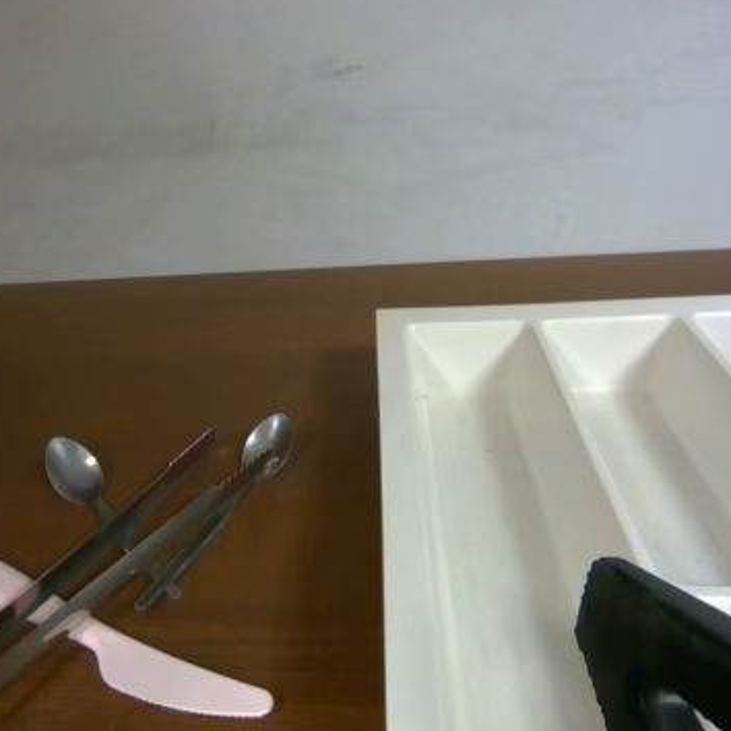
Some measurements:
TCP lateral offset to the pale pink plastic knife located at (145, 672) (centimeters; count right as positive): -5.0
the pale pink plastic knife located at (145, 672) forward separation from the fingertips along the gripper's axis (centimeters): 11.8
